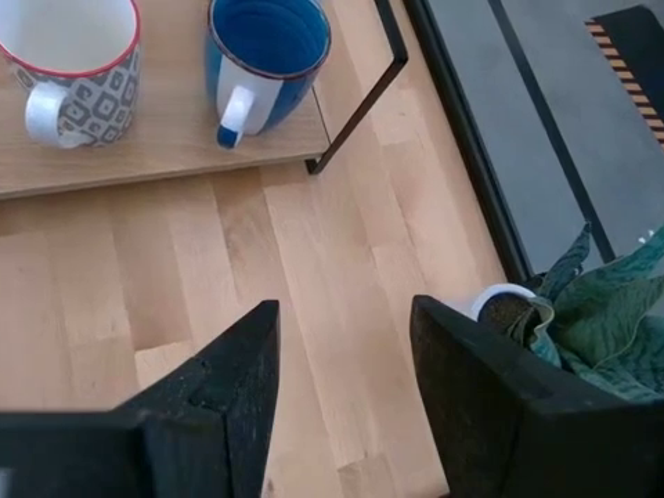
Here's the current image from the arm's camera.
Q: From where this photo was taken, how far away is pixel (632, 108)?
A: 221.2cm
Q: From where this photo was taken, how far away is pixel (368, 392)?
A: 39.5cm
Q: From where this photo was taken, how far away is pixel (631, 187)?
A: 200.7cm
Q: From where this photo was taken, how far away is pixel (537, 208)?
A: 179.4cm
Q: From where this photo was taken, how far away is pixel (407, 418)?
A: 39.8cm
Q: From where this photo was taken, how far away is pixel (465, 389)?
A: 7.8cm
